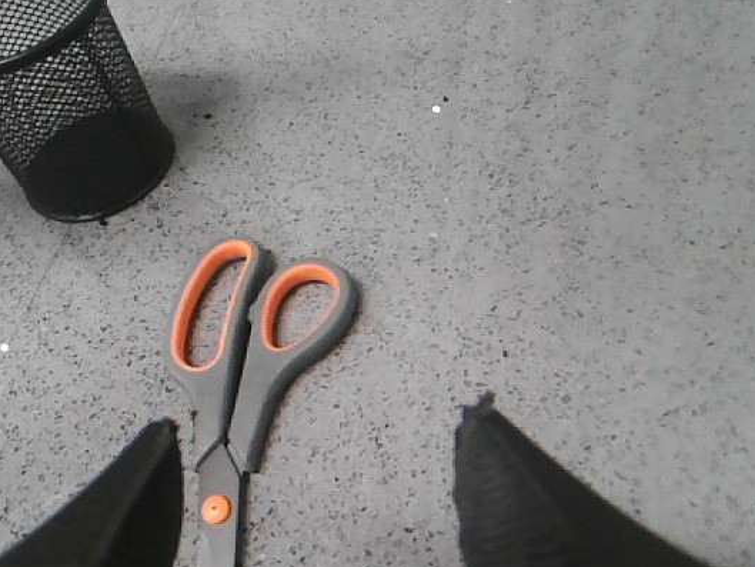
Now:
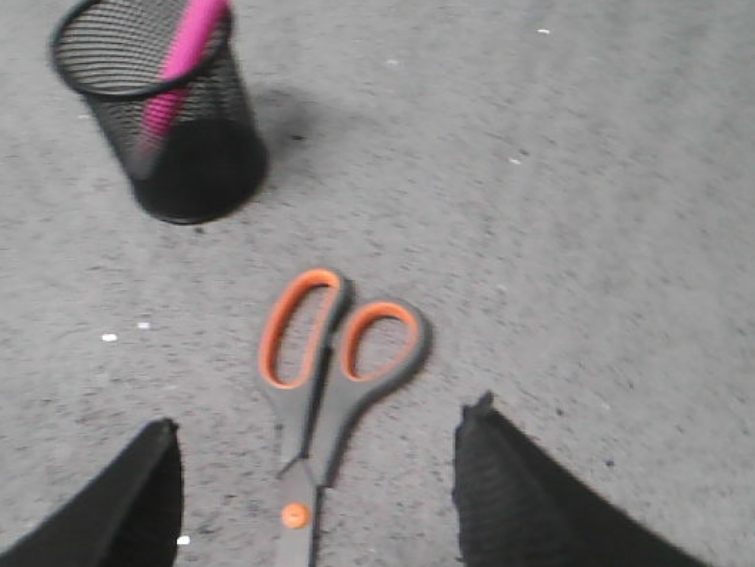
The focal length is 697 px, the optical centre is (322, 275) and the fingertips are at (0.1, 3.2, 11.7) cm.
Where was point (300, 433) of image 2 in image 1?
[218, 418]
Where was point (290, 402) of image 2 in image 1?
[206, 385]
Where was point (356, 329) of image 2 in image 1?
[275, 297]
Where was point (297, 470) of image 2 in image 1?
[217, 458]
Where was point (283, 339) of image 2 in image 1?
[198, 321]
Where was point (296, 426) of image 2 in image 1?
[213, 411]
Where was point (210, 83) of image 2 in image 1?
[91, 50]
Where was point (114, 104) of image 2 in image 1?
out of view
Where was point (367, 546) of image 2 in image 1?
[302, 531]
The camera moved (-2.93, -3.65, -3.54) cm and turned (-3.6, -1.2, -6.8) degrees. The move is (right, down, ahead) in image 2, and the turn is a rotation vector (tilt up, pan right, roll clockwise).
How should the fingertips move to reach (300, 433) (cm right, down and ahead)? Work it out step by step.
Same point in image 1: (218, 418)
Lens distortion: small
Without the rotation = (218, 418) rotated by (3.6, 1.2, 6.8) degrees = (220, 360)
Disparity in x = 220 - 300 = -80 px
Pixels from centre = 220 - 322 = -102 px
Depth = (focal length × move right - pixels from centre × move ahead) / disparity = (697 × (-2.93) - (-102) × (-3.54)) / (-80) = (-2042.21 - 361.08) / (-80) = -2403.29 / (-80) = 30.0 cm
Right of the camera = (x - centre x) × depth / focal length = (300 - 322) × 30.0 / 697 = -0.9 cm
Down from the camera = (y - centre y) × depth / focal length = (433 - 275) × 30.0 / 697 = 6.8 cm
Offset = (right, down, depth) - fingertips = (-0.9, 6.8, 30.0) - (0.1, 3.2, 11.7) = (-1.0, 3.6, 18.3) cm
Between the fingers? no
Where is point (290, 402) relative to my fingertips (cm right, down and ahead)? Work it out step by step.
Same point in image 1: (206, 385)
Lens distortion: small
Without the rotation = (206, 385) rotated by (3.6, 1.2, 6.8) degrees = (212, 327)
Disparity in x = 212 - 290 = -78 px
Pixels from centre = 212 - 322 = -110 px
Depth = (focal length × move right - pixels from centre × move ahead) / disparity = (697 × (-2.93) - (-110) × (-3.54)) / (-78) = (-2042.21 - 389.4) / (-78) = -2431.61 / (-78) = 31.2 cm
Right of the camera = (x - centre x) × depth / focal length = (290 - 322) × 31.2 / 697 = -1.4 cm
Down from the camera = (y - centre y) × depth / focal length = (402 - 275) × 31.2 / 697 = 5.7 cm
Offset = (right, down, depth) - fingertips = (-1.4, 5.7, 31.2) - (0.1, 3.2, 11.7) = (-1.5, 2.5, 19.5) cm
Between the fingers? no
